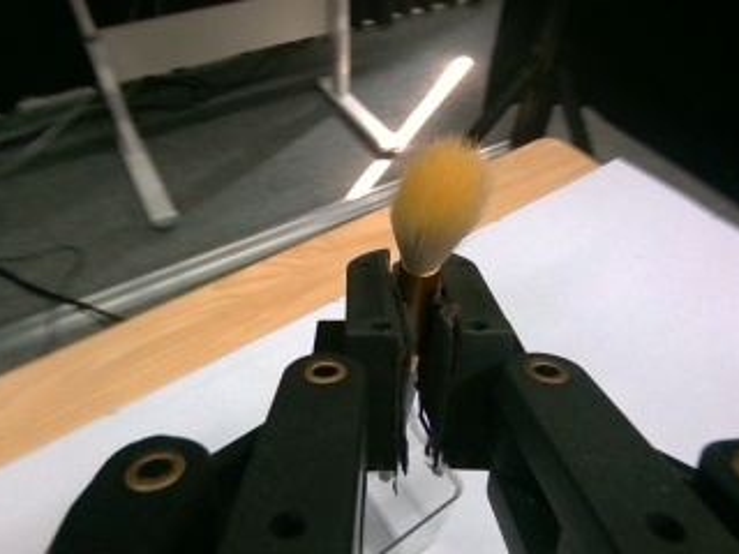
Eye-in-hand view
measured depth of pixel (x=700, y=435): 37.5 centimeters
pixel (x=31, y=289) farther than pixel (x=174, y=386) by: 86.2 centimeters
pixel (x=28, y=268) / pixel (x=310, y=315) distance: 121.2 centimeters
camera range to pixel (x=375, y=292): 9.2 centimeters
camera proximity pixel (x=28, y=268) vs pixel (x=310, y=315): pixel (x=310, y=315)
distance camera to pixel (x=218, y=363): 40.9 centimeters
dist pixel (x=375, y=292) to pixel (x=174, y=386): 35.0 centimeters
